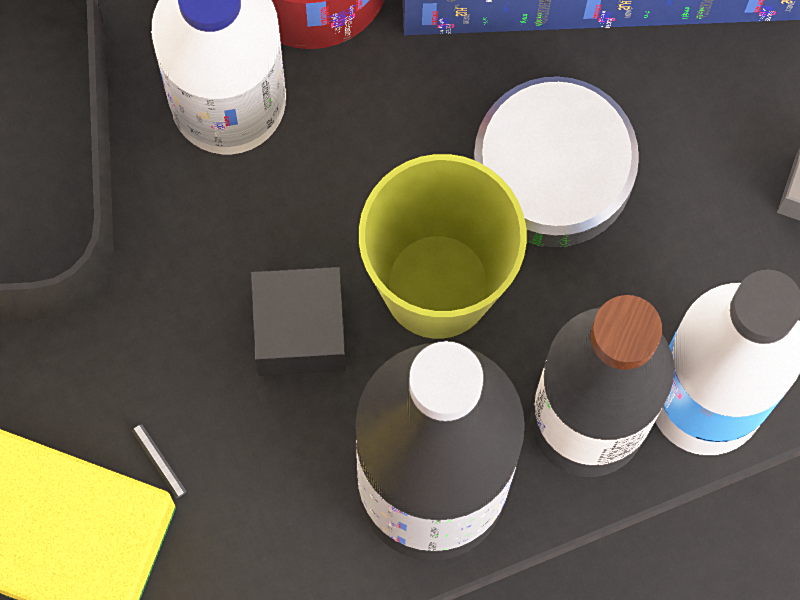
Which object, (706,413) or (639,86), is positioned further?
(639,86)

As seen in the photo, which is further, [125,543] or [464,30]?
[464,30]

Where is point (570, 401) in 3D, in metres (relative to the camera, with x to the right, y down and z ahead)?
(0.079, 0.047, 1.292)

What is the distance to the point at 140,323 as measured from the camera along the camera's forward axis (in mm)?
1450

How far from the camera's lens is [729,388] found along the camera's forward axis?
50.79 inches

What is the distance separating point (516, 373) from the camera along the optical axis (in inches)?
56.93

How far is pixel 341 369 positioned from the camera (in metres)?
1.44

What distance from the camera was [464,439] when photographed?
120.1 centimetres

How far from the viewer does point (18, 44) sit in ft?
4.85

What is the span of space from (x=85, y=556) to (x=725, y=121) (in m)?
0.41

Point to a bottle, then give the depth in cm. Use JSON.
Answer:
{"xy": [437, 449], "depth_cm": 120.3}

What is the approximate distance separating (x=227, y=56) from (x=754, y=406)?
301mm

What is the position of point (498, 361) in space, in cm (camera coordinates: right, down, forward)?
(5.1, 3.2, 144.7)

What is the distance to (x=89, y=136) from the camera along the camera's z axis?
4.818 ft

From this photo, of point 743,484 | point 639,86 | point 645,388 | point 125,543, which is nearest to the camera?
point 645,388

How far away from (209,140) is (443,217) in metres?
0.13

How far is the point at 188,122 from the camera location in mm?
1430

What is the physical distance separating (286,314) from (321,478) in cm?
9.1
